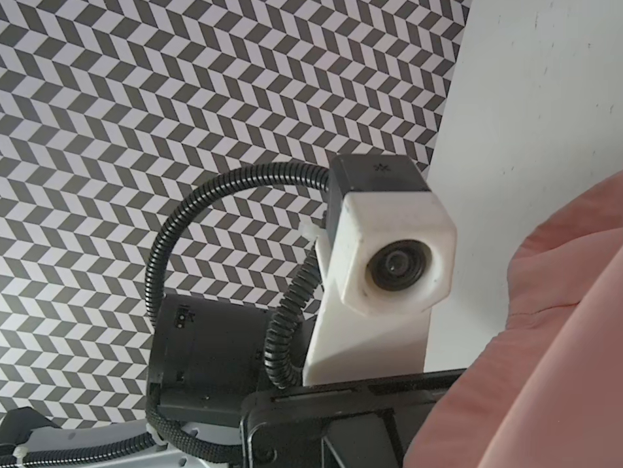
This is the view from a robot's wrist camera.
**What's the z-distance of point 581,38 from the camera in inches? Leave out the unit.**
15.9

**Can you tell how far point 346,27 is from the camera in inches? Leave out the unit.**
26.5

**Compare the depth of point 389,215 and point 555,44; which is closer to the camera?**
point 389,215

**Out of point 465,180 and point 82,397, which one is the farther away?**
point 82,397

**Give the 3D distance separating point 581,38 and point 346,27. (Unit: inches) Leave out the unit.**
13.7

